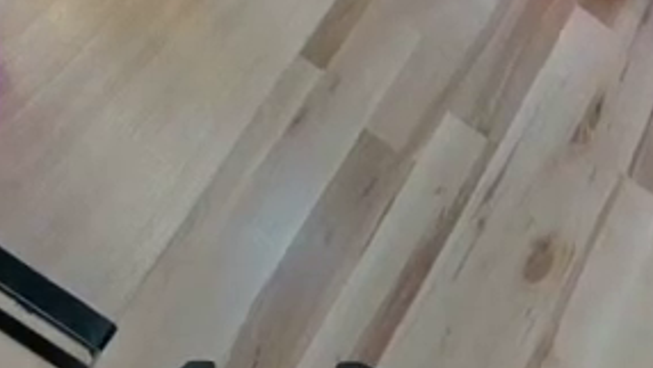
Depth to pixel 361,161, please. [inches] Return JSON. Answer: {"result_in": 20.3}
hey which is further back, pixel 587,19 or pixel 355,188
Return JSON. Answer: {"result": "pixel 587,19"}
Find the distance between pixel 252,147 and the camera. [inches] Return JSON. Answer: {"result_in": 19.4}
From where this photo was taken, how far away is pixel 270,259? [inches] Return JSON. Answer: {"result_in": 18.6}
